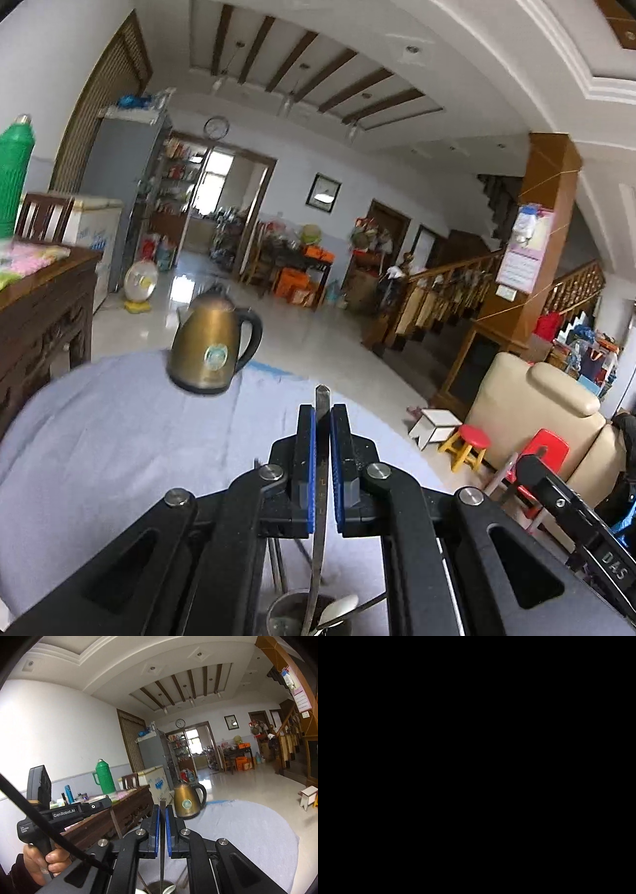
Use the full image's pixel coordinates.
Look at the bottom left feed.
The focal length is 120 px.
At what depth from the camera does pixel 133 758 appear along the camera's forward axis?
2812 millimetres

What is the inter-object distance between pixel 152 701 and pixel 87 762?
2552 mm

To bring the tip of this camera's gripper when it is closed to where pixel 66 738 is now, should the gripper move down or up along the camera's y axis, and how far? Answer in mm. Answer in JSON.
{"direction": "up", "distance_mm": 532}

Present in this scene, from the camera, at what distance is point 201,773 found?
461.2 centimetres

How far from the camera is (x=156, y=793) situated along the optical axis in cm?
216.0

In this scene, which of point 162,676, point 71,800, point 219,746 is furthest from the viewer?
point 219,746

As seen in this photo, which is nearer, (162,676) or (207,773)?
(162,676)

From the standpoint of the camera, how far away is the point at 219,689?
2.806 metres

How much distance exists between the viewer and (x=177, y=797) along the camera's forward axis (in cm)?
71.0

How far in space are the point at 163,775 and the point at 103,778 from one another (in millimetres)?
1833

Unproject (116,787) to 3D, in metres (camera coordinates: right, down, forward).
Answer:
(-0.792, 0.204, 2.063)

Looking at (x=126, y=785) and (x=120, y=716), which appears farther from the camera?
(x=120, y=716)

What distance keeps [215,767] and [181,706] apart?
2.647 meters

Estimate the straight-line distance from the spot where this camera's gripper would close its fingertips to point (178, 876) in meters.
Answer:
0.344

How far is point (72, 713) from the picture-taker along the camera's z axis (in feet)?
4.387

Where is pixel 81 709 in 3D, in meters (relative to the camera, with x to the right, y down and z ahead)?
(-1.341, -1.115, 1.505)

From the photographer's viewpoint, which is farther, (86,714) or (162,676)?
(162,676)

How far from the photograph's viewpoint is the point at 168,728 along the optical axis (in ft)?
14.698

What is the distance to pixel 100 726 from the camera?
76.74 inches

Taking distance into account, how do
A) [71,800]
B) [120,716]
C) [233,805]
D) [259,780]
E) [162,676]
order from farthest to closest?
[120,716] → [259,780] → [162,676] → [71,800] → [233,805]

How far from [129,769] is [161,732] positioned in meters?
1.428

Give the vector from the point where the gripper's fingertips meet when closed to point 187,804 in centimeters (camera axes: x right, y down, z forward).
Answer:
(15.2, 13.0, 54.4)

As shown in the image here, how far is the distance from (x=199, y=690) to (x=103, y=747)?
3101 millimetres

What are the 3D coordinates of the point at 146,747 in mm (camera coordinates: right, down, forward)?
(-377, -705, 3072)

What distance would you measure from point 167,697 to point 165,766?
1.999 meters

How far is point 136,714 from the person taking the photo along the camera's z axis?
11.011 feet

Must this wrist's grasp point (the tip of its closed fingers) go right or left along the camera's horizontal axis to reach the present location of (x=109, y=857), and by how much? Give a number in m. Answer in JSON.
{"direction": "left", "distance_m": 0.036}
